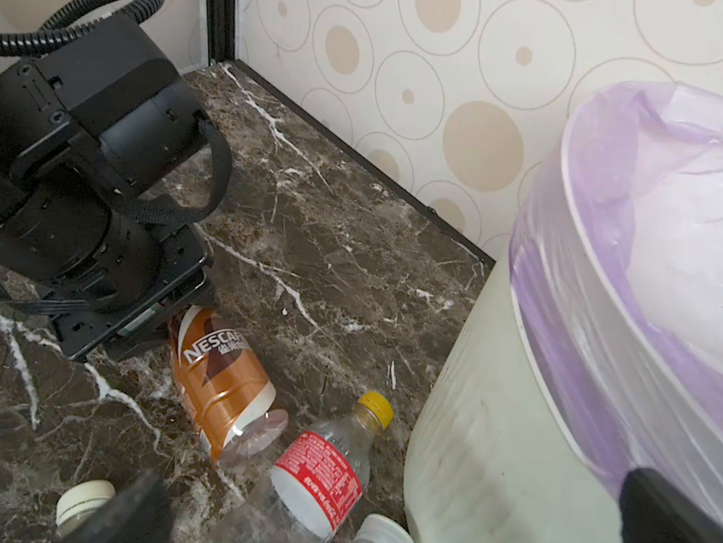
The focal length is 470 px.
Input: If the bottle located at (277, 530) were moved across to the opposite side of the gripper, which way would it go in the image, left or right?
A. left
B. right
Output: B. right
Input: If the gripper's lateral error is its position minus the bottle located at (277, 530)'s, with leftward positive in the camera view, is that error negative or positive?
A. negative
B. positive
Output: A. negative
